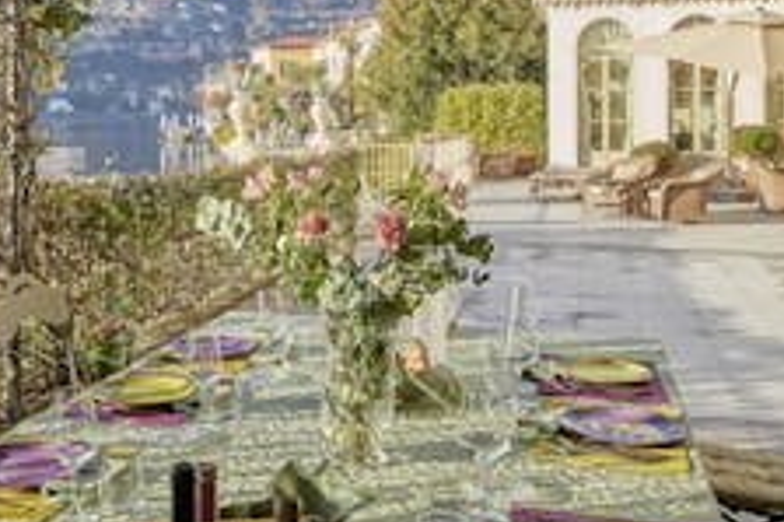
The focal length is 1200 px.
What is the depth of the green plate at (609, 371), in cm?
296.3
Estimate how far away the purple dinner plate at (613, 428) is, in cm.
249.0
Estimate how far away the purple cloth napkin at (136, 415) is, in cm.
261.5
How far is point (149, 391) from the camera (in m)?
2.801
